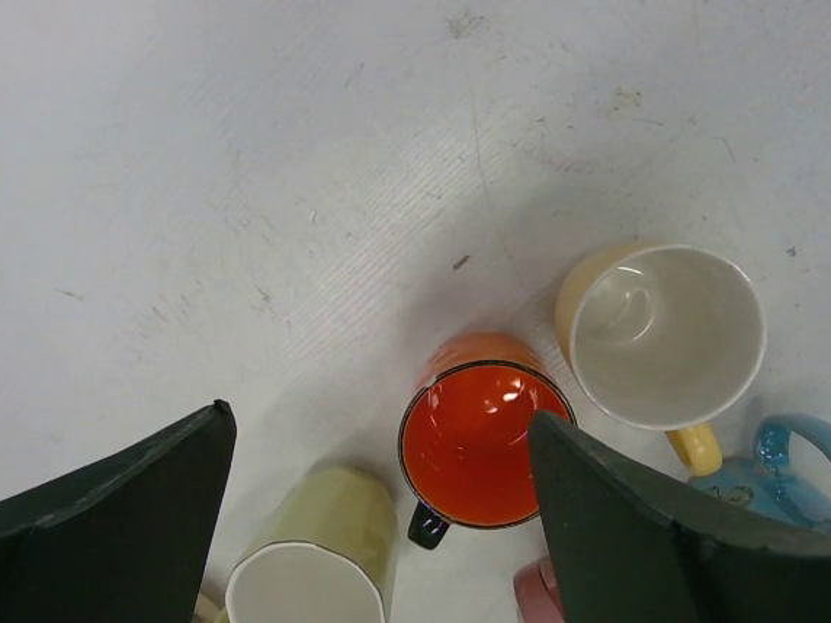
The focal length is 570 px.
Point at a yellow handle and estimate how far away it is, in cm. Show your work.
Location: (695, 443)
Opposite edges: (678, 456), (716, 441)
Apparent size = √((716 − 678)² + (456 − 441)²) = 41 px
True size ≈ 1.8 cm
Depth = focal length × true size / apparent size = 570 × 1.8 / 41 = 25.0 cm
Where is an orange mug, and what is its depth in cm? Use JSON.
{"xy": [462, 446], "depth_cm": 36.1}
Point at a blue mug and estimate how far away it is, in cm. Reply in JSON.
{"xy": [763, 485], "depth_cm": 31.0}
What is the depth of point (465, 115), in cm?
32.1
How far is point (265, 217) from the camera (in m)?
0.348
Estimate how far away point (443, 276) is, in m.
0.344
